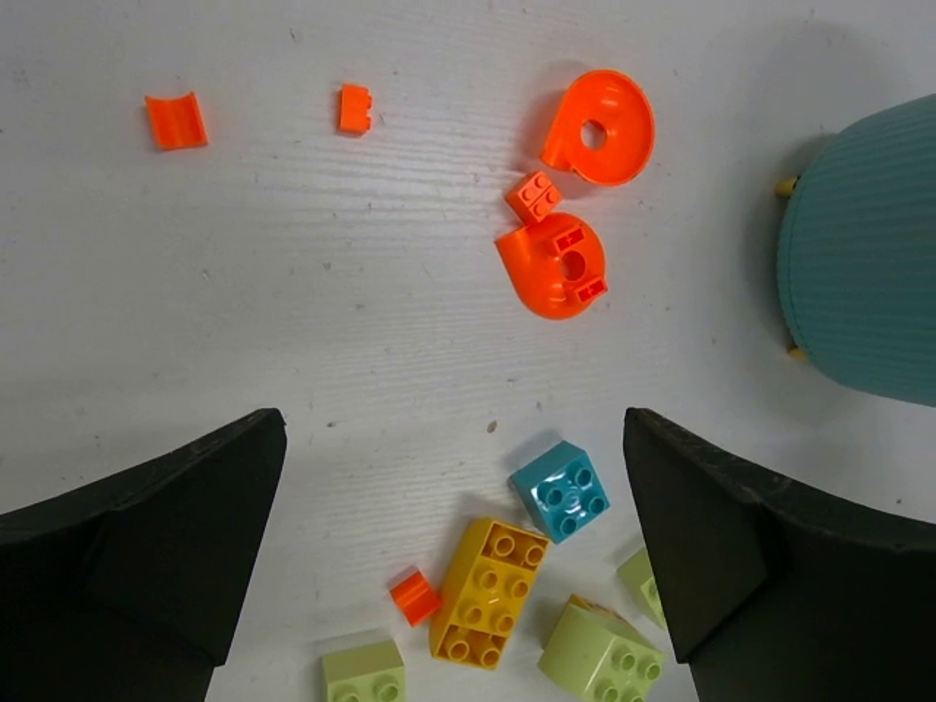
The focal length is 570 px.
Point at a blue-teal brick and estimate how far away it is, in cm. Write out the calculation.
Location: (560, 489)
Opposite edges: (539, 456), (584, 525)
Size in the image = sqrt((584 - 539)^2 + (525 - 456)^2) = 82 px
Physical size ≈ 3.6 cm
Depth = focal length * physical size / size in the image = 570 * 3.6 / 82 = 25.0 cm
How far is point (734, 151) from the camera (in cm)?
28.7
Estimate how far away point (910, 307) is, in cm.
21.6
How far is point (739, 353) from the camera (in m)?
0.302
